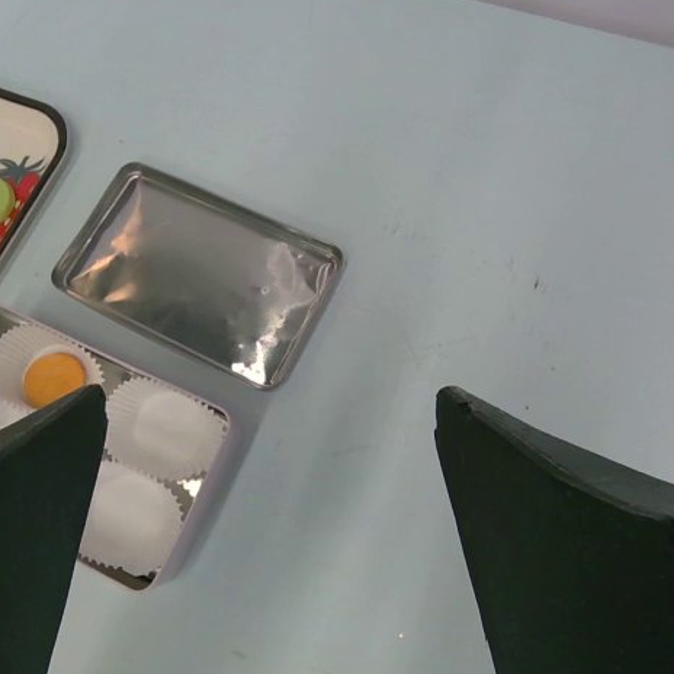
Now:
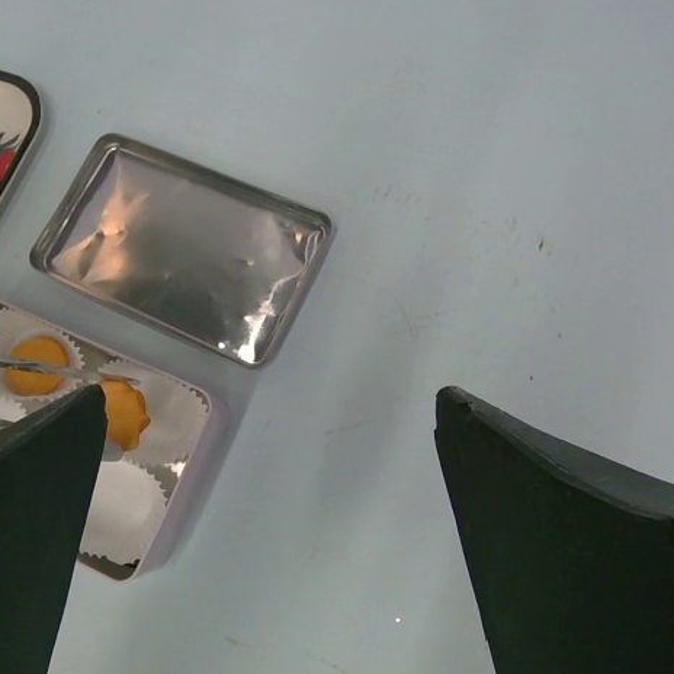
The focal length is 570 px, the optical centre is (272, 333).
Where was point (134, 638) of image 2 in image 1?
[143, 650]
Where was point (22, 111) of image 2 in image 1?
[48, 136]
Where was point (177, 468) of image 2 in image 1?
[191, 485]
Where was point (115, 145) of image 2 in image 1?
[137, 174]
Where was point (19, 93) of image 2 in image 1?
[46, 120]
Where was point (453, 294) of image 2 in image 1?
[455, 326]
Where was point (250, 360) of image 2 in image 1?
[262, 382]
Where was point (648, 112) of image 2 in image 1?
[633, 167]
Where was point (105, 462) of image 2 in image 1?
[123, 476]
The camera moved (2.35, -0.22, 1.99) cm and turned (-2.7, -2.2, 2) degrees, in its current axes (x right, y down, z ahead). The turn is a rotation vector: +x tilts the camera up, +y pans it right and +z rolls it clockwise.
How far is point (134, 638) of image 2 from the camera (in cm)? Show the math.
Same point in image 1: (143, 650)
Lens distortion: small
Without the rotation = (143, 650) rotated by (2.7, 2.2, -2) degrees = (179, 617)
Disparity in x = 179 - 134 = 45 px
Pixels from centre = 179 - 272 = -93 px
Depth = (focal length · move right - pixels from centre · move ahead) / disparity = (570 · 2.35 - (-93) · 1.99) / 45 = (1339.5 - (-185.07)) / 45 = 1524.57 / 45 = 33.9 cm
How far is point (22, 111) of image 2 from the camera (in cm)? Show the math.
Same point in image 1: (48, 136)
Lens distortion: small
Without the rotation = (48, 136) rotated by (2.7, 2.2, -2) degrees = (62, 116)
Disparity in x = 62 - 22 = 40 px
Pixels from centre = 62 - 272 = -210 px
Depth = (focal length · move right - pixels from centre · move ahead) / disparity = (570 · 2.35 - (-210) · 1.99) / 40 = (1339.5 - (-417.9)) / 40 = 1757.4 / 40 = 43.9 cm
